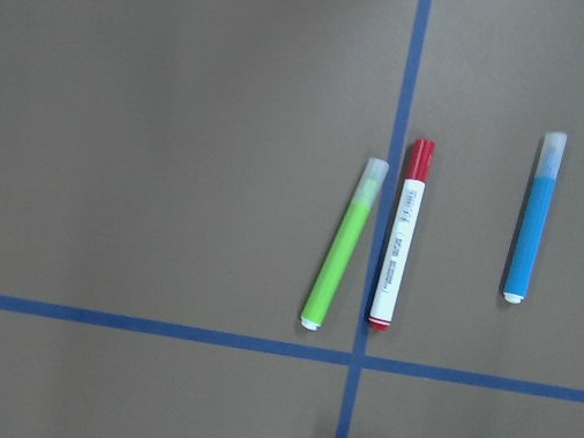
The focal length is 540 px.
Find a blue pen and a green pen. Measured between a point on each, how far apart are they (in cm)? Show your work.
Blue pen: pixel (553, 145), depth: about 40.5 cm
Green pen: pixel (361, 205), depth: about 39.0 cm
Offset across the image: about 15.5 cm
Depth offset = 40.5 - 39.0 = 1.5 cm
Total distance = sqrt(offset across the image^2 + depth offset^2) = sqrt(15.5^2 + 1.5^2) = 15.6 cm
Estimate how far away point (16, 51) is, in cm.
36.0
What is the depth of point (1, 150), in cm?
36.2
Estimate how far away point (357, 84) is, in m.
0.392
